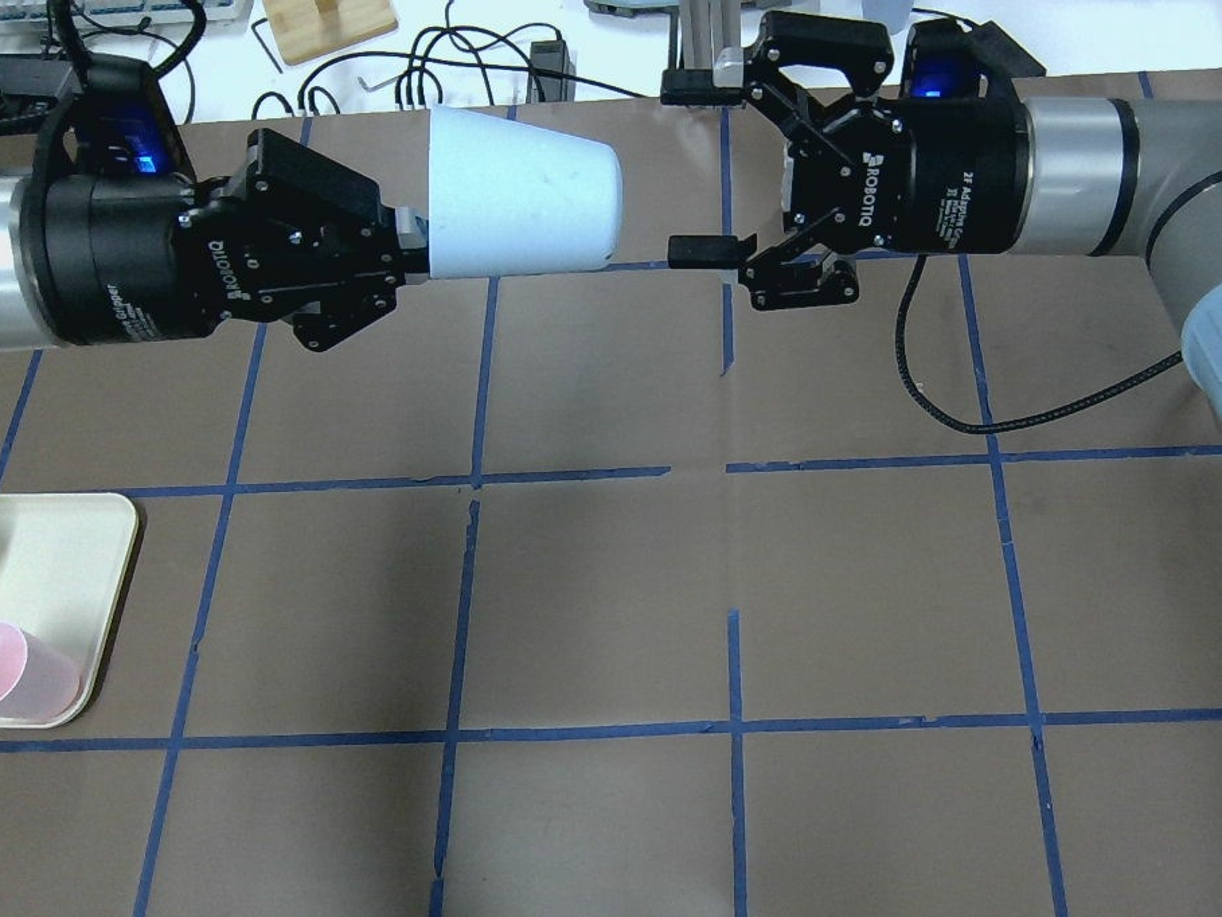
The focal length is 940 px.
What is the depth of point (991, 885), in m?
0.724
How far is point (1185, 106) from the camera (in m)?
0.444
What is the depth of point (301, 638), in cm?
83.6
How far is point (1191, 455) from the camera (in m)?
0.864
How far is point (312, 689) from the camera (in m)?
0.817
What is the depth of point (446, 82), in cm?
121.0
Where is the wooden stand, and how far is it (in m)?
(301, 30), 1.260 m
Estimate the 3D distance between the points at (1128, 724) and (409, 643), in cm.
61.5
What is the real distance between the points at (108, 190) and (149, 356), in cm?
66.6
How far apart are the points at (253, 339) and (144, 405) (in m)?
0.123
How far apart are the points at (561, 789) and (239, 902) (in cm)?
26.6
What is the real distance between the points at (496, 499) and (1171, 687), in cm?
61.3
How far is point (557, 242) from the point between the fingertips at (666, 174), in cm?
7.8
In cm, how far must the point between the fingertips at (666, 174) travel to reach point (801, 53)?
9.3
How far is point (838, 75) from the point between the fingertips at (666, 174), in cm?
9.9
